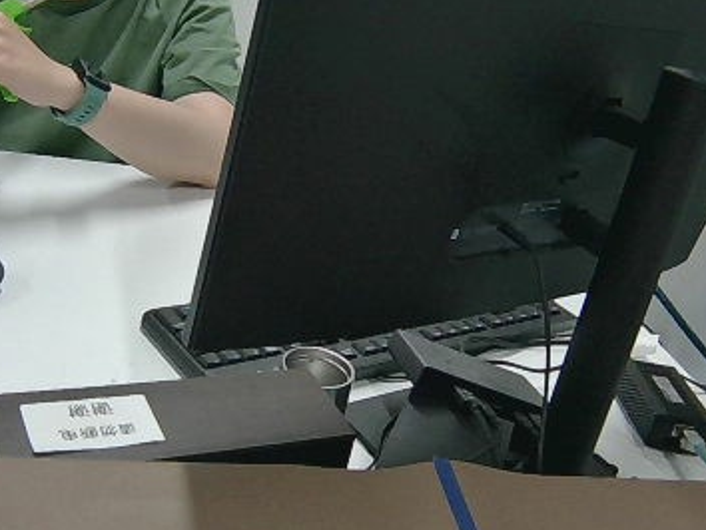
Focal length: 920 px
Let me know the depth of the point at (282, 295).
1. 19.1 centimetres
2. 54.9 centimetres
3. 32.4 centimetres
Answer:
2.
For the point at (357, 238) and the point at (122, 72), whose distance to the camera is larger?
1. the point at (357, 238)
2. the point at (122, 72)
Answer:
2.
Please report the distance between the lens and the point at (475, 62).
1. 53.3 centimetres
2. 108.1 centimetres
Answer:
1.
Which has the lower depth value, the point at (617, 493) or the point at (154, 156)?
1. the point at (617, 493)
2. the point at (154, 156)
Answer:
1.
Is the point at (557, 70) nearer than 30 centimetres to the camera or not?
1. Yes
2. No
Answer:
2.
